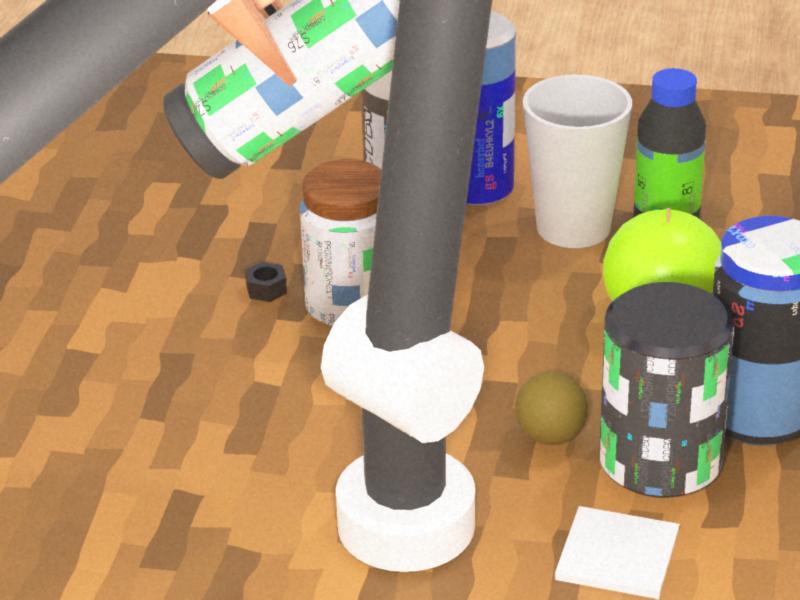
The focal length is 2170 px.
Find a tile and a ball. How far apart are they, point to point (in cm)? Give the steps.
Tile: pixel (617, 552), depth ≈ 123.9 cm
Ball: pixel (551, 408), depth ≈ 130.0 cm
Difference in the image plane ≈ 8.6 cm
Depth difference = 130.0 - 123.9 = 6.1 cm
Straight-line distance = √(difference in the image plane² + depth difference²) = √(8.6² + 6.1²) = 10.5 cm
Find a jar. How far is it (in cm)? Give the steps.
Pixel: (762, 328)
Edge pixels: (756, 217), (756, 444)
Size in the image = 444 - 217 = 227 px
Real size ≈ 13.9 cm
Depth = focal length · real size / size in the image = 2170 · 13.9 / 227 = 132.9 cm
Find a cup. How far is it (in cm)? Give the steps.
Pixel: (575, 155)
Edge pixels: (577, 75), (577, 247)
Size in the image = 247 - 75 = 172 px
Real size ≈ 11.8 cm
Depth = focal length · real size / size in the image = 2170 · 11.8 / 172 = 148.9 cm
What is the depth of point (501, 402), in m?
1.364
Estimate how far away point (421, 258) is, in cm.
114.1
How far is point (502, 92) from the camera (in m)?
1.499
